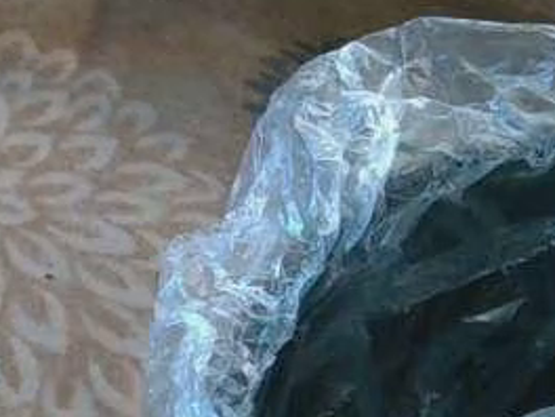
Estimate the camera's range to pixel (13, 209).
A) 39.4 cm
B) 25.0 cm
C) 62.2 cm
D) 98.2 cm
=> C)
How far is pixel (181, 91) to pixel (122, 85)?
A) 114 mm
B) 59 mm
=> B)
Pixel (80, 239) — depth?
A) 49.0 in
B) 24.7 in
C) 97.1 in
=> B)
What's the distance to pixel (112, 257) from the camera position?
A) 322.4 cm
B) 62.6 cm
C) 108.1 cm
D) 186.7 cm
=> B)
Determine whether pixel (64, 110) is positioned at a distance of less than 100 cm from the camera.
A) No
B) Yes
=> B)
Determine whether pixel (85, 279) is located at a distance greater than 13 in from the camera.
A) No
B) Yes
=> B)
